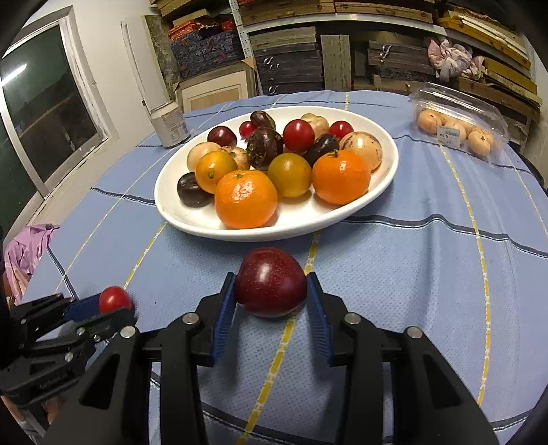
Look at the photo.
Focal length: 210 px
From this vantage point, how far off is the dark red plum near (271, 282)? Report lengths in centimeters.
10.4cm

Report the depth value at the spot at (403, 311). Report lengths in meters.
0.107m

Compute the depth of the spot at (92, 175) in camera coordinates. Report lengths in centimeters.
91.5cm

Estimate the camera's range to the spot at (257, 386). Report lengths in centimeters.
9.6cm

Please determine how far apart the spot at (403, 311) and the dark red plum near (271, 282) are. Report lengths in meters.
0.087m

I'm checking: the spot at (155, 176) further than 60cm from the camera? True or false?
false

